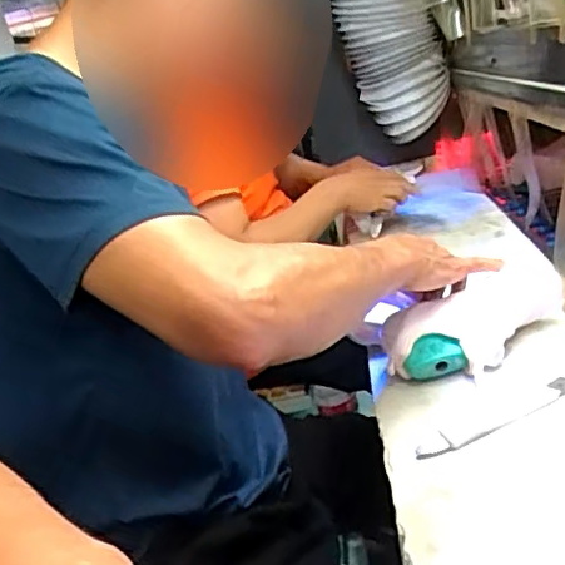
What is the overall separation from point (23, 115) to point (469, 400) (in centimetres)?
48.4

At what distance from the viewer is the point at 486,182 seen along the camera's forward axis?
66.37 inches

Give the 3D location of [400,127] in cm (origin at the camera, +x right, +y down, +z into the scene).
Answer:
(27.9, -36.8, 166.6)

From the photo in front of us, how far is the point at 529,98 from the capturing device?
104.2cm

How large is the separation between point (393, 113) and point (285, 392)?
2.267 ft

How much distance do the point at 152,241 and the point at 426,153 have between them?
4.761 ft

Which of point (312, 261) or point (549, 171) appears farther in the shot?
point (549, 171)

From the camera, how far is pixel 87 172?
56.1cm

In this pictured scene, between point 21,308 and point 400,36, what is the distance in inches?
45.01

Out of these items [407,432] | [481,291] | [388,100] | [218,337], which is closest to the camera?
[218,337]

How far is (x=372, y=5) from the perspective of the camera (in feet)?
5.059

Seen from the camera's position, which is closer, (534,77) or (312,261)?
(312,261)

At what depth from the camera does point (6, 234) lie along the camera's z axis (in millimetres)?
617

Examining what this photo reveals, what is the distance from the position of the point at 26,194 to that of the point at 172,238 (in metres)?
0.143

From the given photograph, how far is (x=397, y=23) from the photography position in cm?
153.2

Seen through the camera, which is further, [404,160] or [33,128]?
[404,160]

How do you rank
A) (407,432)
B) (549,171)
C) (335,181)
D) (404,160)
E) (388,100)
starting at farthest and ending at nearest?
(404,160) → (388,100) → (549,171) → (335,181) → (407,432)

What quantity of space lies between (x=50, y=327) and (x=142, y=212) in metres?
0.215

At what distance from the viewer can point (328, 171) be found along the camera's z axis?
1.430 metres

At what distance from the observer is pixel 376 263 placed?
64.0 centimetres

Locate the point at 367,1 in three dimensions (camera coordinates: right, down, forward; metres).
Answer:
(0.188, -0.623, 1.541)

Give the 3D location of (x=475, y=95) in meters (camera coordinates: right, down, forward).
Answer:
(0.379, -0.366, 1.362)

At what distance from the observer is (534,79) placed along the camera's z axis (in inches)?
39.10
